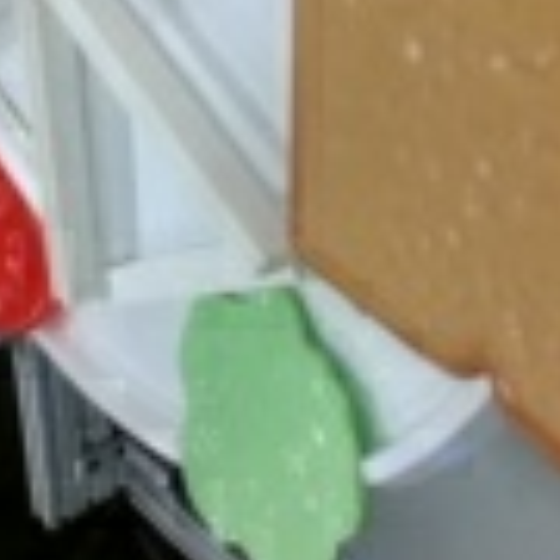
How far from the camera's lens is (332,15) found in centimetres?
14.6

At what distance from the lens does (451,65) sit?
0.413 feet

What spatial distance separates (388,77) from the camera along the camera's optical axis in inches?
5.44

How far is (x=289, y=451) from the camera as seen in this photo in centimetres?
20.9

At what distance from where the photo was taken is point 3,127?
0.27 m

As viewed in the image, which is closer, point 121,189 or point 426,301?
point 426,301

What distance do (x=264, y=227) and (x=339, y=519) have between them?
65 mm

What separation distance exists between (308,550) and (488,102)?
121 millimetres

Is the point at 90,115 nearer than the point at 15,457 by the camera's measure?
Yes

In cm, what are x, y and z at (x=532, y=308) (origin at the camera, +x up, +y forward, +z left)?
(-0.4, 12.4, -3.3)

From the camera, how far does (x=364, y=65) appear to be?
0.14 meters

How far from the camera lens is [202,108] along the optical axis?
189 mm

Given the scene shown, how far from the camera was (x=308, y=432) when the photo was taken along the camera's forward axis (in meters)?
0.20

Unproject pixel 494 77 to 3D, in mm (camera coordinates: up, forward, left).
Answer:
(25, 119, -27)

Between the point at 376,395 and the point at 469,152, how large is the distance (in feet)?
0.26

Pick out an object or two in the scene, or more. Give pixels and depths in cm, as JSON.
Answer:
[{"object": "green lettuce", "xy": [270, 432], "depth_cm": 21.3}]

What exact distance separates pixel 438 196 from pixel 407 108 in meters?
0.01

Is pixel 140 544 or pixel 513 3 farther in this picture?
pixel 140 544
